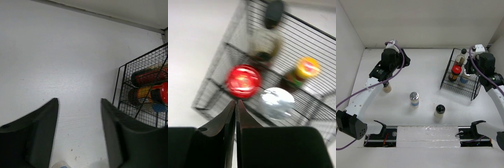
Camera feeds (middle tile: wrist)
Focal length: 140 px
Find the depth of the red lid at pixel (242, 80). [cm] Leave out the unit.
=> 25.7
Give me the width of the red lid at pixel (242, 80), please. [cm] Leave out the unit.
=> 6.3
